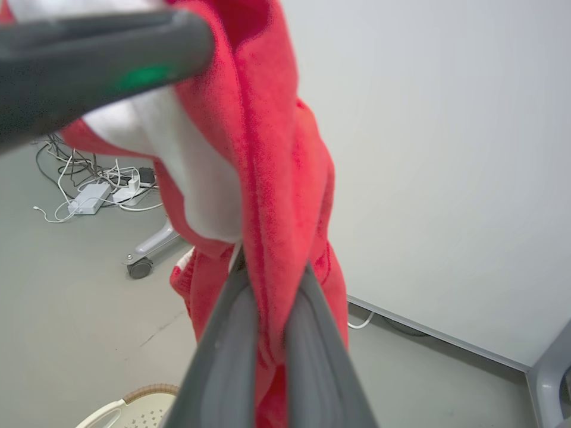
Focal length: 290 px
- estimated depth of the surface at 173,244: 94.2 centimeters
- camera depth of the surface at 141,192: 117.7 centimeters
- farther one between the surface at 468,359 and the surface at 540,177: The surface at 468,359
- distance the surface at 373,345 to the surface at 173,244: 66.3 centimeters
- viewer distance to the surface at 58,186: 119.2 centimeters
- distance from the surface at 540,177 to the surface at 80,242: 116.1 centimeters
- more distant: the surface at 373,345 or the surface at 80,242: The surface at 80,242
